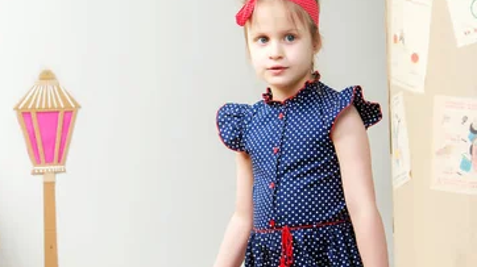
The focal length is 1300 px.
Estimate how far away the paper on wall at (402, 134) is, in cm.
323.0
